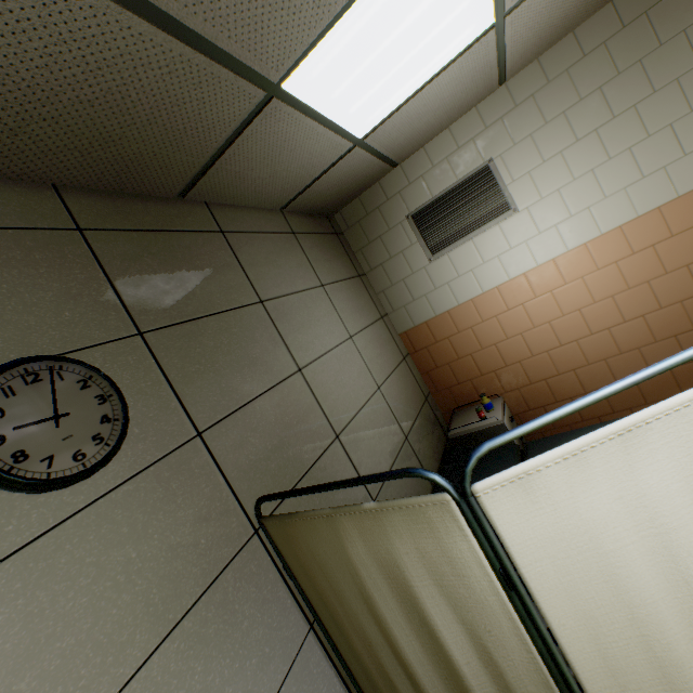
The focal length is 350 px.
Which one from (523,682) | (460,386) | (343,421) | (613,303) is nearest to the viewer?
(523,682)

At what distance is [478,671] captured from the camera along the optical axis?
3.52 feet

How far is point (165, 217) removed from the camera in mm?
1817

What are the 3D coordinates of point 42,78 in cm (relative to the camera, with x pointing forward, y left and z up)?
(103, 91, 80)

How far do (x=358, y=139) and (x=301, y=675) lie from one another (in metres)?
2.97

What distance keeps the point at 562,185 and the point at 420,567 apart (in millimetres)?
3088

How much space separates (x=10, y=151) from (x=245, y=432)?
136cm

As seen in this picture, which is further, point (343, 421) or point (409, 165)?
point (409, 165)

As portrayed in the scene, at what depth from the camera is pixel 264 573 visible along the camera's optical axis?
1.45 metres

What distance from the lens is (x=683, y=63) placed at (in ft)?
7.81

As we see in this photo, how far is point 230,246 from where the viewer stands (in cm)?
214

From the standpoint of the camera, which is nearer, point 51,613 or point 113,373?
point 51,613

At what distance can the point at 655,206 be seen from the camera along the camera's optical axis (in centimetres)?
264

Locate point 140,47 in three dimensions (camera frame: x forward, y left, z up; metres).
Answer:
(1.09, 0.65, 0.95)

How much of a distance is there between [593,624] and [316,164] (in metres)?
2.64

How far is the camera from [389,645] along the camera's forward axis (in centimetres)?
125

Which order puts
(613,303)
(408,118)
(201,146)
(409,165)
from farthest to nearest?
(409,165) > (613,303) > (408,118) > (201,146)

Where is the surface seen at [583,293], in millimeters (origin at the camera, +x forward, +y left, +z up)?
(2986, -2039, 453)

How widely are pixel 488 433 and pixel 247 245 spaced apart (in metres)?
2.51

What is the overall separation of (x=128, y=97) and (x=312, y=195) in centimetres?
176

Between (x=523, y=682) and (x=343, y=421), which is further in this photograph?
(x=343, y=421)

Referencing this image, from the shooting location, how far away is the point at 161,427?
136cm

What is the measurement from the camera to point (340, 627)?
4.50 ft
